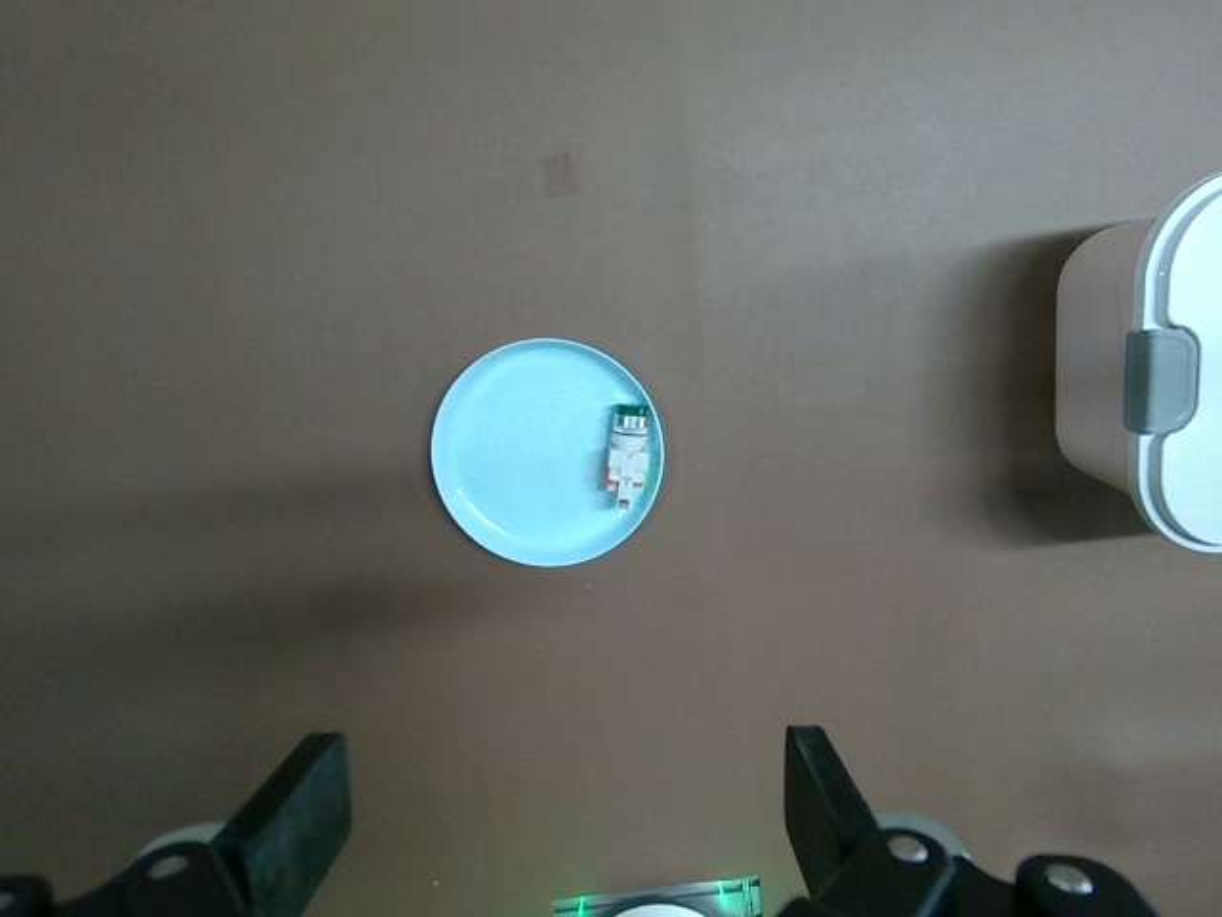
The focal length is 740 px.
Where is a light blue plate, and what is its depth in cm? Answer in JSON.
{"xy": [524, 419], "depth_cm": 59.1}
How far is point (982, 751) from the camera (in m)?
0.663
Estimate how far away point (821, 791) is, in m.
0.122
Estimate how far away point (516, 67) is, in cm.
54.0
